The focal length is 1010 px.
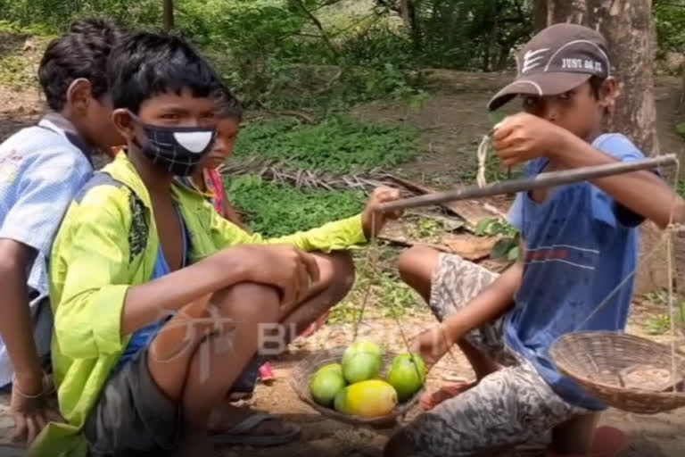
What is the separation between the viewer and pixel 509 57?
1081cm

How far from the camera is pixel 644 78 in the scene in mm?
4703

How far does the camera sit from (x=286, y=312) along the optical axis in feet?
9.48

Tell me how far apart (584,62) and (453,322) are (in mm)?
838

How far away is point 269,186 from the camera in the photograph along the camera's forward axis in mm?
5895

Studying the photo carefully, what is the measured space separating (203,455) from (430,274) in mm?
971

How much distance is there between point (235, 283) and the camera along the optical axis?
2.45m

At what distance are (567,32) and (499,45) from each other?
8067 millimetres

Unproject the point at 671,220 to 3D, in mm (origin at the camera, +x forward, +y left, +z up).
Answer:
(2328, -760, 18)

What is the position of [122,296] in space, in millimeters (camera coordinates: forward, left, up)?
(2344, 512, -159)

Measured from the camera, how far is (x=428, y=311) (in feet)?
14.4

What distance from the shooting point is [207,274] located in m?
2.40

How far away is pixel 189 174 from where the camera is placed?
278 centimetres

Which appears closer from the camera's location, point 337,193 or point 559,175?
point 559,175

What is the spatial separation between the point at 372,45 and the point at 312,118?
2.92 m

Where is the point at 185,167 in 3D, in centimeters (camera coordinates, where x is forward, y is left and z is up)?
(271, 42, 16)

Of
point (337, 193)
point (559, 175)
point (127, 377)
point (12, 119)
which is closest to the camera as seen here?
point (559, 175)

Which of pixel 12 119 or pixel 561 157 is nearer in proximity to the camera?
pixel 561 157

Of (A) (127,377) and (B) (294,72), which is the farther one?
(B) (294,72)

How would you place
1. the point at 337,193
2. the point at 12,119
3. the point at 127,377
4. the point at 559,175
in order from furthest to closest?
the point at 12,119 > the point at 337,193 > the point at 127,377 > the point at 559,175

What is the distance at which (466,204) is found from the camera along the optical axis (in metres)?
5.46

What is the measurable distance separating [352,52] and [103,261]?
7.52 meters

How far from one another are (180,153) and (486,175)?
3.30m
